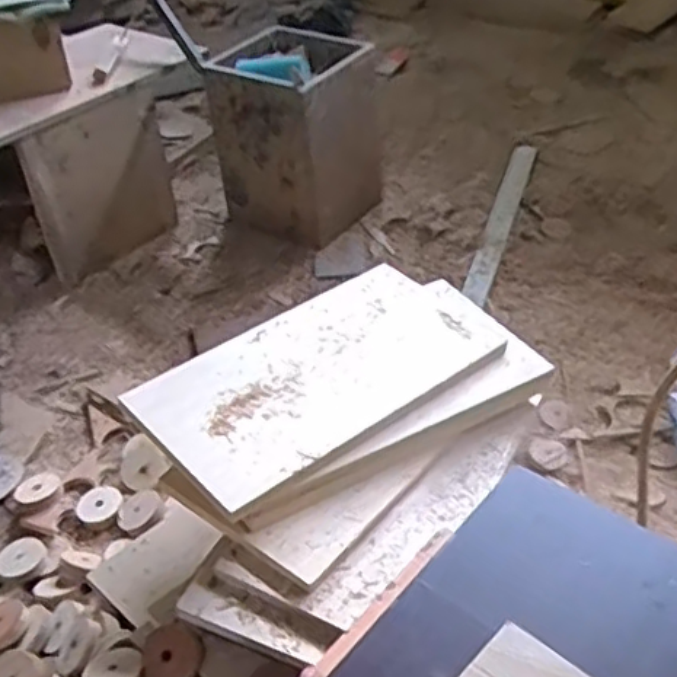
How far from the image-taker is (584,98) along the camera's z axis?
2066mm

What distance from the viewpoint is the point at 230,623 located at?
32.72 inches

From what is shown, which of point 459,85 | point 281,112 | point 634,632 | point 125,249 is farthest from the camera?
point 459,85

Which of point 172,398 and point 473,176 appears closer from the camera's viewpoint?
point 172,398

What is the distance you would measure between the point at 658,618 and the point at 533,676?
9.2 cm

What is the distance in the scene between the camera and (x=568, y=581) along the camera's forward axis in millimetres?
509

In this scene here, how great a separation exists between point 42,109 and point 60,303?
0.352 metres

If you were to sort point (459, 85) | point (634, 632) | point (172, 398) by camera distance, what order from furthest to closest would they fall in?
point (459, 85), point (172, 398), point (634, 632)

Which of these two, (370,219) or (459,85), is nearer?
(370,219)

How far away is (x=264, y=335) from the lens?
41.35 inches

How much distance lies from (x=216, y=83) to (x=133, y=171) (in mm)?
229

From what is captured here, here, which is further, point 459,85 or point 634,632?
point 459,85

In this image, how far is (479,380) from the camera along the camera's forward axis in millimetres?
1016

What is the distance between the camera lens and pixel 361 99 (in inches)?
60.45

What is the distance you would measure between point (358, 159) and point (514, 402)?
73.6 cm

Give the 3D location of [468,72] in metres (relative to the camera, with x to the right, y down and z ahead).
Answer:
(0.336, -0.691, 2.211)

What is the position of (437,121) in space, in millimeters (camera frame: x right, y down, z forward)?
(232, -509, 1994)

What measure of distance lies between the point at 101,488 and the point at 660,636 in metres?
0.876

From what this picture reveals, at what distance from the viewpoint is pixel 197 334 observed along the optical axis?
146.3 cm

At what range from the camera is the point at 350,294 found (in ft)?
3.689

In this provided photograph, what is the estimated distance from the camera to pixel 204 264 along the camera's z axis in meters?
1.617

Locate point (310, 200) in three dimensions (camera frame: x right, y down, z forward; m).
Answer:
(-0.052, -0.257, 1.560)

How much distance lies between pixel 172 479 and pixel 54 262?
0.801 meters
